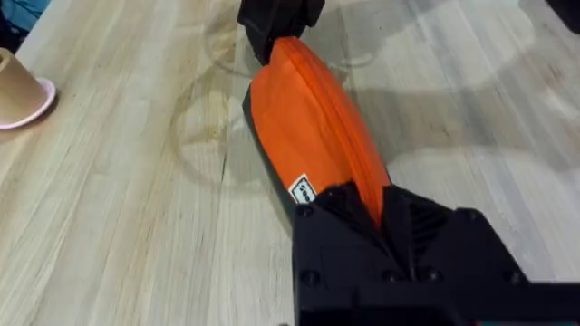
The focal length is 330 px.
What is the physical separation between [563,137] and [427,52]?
15.5 cm

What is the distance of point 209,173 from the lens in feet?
1.021

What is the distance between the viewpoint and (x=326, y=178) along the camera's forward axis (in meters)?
0.213

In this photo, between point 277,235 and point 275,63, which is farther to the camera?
point 277,235

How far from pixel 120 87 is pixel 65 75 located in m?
0.088

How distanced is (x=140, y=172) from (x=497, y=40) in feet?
1.343

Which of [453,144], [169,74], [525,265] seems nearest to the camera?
[525,265]

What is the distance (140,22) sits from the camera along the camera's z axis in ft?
1.539

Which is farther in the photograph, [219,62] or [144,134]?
[219,62]

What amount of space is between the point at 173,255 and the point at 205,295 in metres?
0.044

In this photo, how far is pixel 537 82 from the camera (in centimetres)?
33.0

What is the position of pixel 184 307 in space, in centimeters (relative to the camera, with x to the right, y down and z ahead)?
(-7.7, 10.5, 24.6)

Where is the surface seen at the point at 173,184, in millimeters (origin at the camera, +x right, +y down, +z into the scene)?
(-106, 17, 308)

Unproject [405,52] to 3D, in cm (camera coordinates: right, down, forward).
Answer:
(13.4, -12.9, 37.4)

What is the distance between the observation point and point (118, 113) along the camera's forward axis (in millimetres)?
370

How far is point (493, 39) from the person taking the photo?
0.372 metres

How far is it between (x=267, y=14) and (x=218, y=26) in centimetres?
18.8

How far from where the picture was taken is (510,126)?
30.5cm

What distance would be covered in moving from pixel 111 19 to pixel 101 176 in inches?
11.17

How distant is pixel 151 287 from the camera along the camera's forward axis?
25.7 centimetres

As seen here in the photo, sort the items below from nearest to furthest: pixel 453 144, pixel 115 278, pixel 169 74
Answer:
1. pixel 115 278
2. pixel 453 144
3. pixel 169 74

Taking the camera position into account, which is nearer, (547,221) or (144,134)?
(547,221)

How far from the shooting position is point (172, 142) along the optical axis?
0.337m
